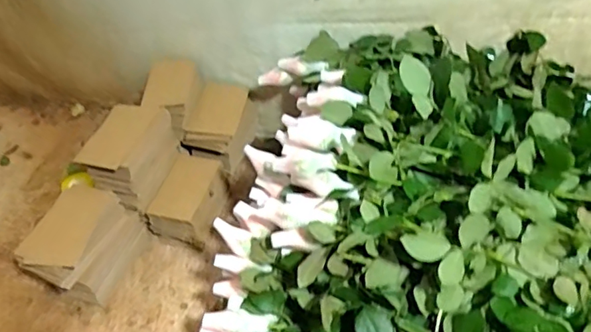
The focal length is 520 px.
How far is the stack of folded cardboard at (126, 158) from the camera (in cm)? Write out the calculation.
Opposite edges: (162, 107), (108, 190)
Physical size ≈ 16.2 cm
Apparent size = √((162 - 108)² + (190 - 107)²) = 99 px
Distance from the camera = focal length · physical size / apparent size = 520 · 16.2 / 99 = 85.1 cm
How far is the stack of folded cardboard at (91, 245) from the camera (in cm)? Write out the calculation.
Opposite edges: (115, 194), (48, 282)
Physical size ≈ 16.7 cm
Apparent size = √((115 - 48)² + (282 - 194)²) = 111 px
Distance from the camera = focal length · physical size / apparent size = 520 · 16.7 / 111 = 78.2 cm
